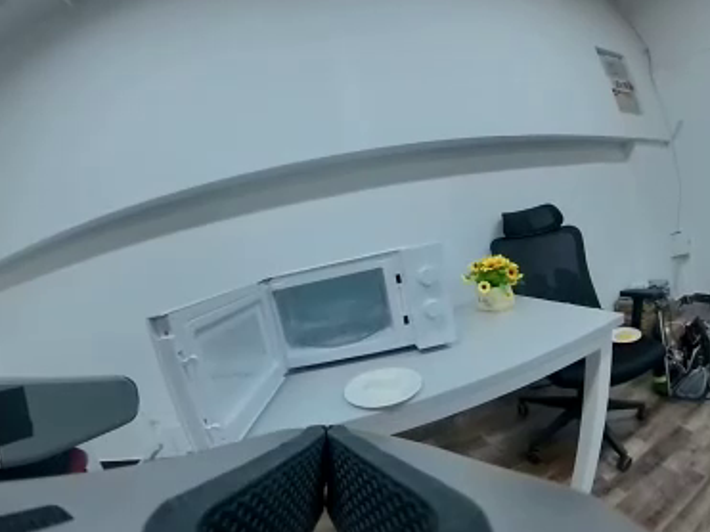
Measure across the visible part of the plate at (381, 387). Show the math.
Physical span ≈ 14.5 cm
Opposite edges: (347, 398), (419, 377)
Apparent span = sqrt((419 - 347)^2 + (398 - 377)^2) = 75 px
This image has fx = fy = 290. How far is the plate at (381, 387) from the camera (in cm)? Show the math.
Depth = focal length * physical span / apparent span = 290 * 14.5 / 75 = 56.1 cm
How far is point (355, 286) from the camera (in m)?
0.93
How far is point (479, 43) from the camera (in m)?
1.30
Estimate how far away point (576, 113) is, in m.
1.38
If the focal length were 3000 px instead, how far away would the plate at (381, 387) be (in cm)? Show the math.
Depth = focal length * physical span / apparent span = 3000 * 14.5 / 75 = 580.0 cm
